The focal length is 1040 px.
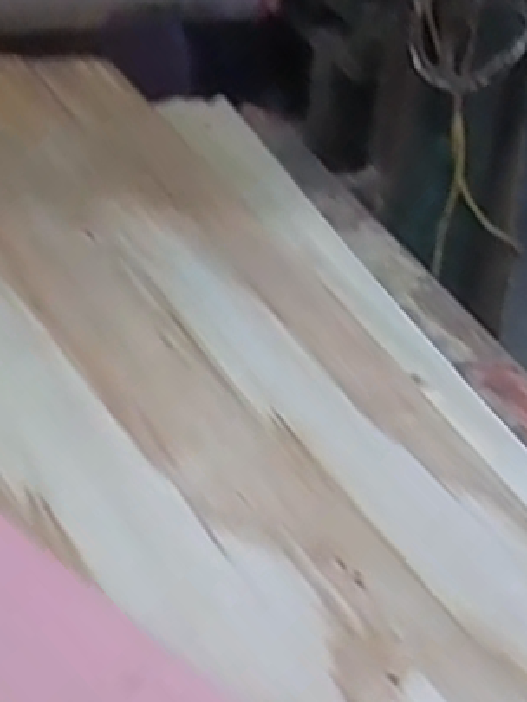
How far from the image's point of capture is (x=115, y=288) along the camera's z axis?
0.912 metres

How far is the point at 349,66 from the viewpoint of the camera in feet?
4.410

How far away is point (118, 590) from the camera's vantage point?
0.659 meters

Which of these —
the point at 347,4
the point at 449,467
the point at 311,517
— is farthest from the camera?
the point at 347,4

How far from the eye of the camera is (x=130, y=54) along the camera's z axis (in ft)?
4.491

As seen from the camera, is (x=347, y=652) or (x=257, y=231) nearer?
(x=347, y=652)

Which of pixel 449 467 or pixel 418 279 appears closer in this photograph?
pixel 449 467

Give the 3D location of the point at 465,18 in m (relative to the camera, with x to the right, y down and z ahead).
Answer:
(0.222, -0.363, 1.145)

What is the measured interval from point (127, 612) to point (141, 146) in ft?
2.105

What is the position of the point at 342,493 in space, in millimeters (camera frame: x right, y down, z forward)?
(60, 108, 776)

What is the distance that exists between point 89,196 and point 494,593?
0.573 m

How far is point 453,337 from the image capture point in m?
1.043

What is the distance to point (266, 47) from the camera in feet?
5.064

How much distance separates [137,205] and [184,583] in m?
0.484

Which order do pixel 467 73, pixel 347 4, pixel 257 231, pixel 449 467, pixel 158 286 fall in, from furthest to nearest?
pixel 347 4
pixel 467 73
pixel 257 231
pixel 158 286
pixel 449 467

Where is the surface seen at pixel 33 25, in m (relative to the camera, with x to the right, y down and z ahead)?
(-0.245, -0.349, 1.157)

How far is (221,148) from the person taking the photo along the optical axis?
1.170 m

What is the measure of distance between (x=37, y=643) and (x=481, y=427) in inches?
17.25

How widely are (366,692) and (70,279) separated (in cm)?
45.1

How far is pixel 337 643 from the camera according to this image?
2.165ft

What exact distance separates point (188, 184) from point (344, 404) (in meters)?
0.362

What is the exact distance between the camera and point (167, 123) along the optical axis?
47.26 inches
